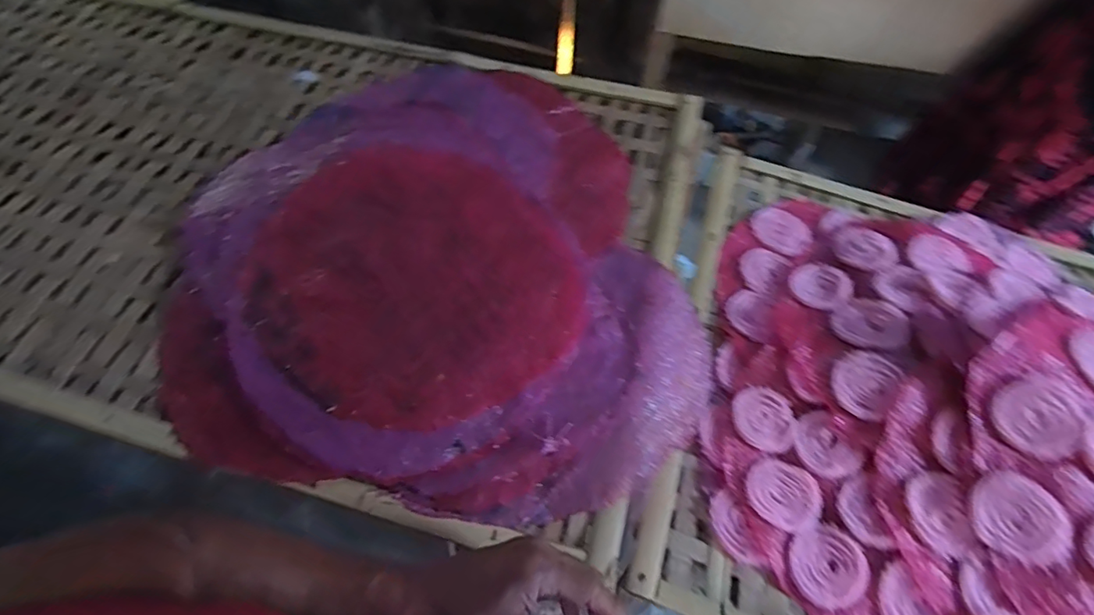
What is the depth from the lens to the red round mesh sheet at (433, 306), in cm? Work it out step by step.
Edges: (240, 289), (586, 289)
Physical span across the line of sight: about 38.1 cm
Span in pixels = 586 - 240 = 346 px
Focal length: about 510 px
Distance from the camera = focal length * physical span / span in pixels = 510 * 38.1 / 346 = 56.2 cm
